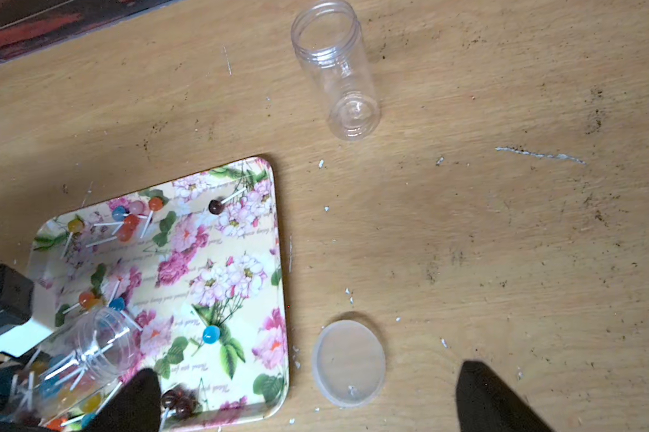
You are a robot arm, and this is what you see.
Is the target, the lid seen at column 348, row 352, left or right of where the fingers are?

right

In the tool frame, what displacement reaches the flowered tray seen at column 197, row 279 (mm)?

left 101, down 151, forward 207

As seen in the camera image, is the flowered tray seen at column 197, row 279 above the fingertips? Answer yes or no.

Yes

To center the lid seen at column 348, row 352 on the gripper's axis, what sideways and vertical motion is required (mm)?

right 34, down 152

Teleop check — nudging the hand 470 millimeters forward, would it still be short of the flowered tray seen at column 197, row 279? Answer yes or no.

No

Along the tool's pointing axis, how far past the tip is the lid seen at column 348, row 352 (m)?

0.134

